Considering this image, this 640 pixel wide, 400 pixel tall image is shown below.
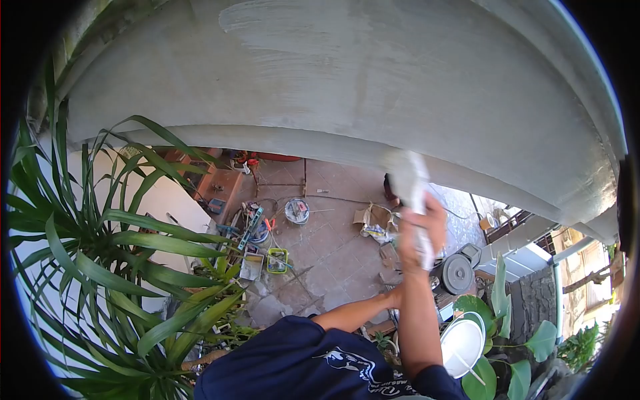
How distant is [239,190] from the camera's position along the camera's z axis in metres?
2.810

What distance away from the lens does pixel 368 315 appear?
43.8cm

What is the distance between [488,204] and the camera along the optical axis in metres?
3.120

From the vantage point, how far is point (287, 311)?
7.139 ft

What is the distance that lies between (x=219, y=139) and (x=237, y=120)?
0.089 meters

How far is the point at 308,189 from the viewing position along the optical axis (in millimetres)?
2901

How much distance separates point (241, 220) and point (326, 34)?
8.590ft

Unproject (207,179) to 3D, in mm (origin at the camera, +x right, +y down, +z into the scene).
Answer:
(-1630, -396, 2626)

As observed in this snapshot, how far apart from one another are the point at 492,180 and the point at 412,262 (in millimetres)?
221

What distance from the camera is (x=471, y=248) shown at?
1723mm

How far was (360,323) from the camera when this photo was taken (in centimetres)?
43.0

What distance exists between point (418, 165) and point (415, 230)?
0.093 metres

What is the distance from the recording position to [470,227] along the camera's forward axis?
2.751 meters

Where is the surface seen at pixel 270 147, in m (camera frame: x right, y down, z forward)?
(-0.092, -0.109, 0.358)

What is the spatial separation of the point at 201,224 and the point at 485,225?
437.5 cm

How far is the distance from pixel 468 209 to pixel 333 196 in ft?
8.056

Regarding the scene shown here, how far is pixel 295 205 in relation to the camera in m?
2.432

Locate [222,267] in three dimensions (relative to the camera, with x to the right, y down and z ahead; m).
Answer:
(-0.872, 0.542, 1.614)
